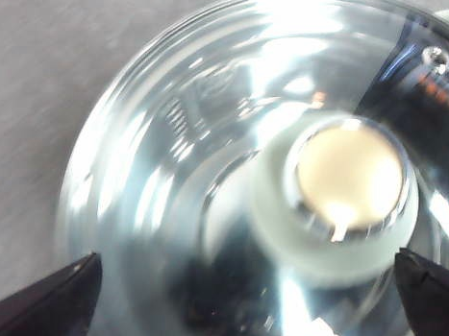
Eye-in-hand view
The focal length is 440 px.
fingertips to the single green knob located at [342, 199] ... 4.6 cm
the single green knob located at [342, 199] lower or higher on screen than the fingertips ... higher
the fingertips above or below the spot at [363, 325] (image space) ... above
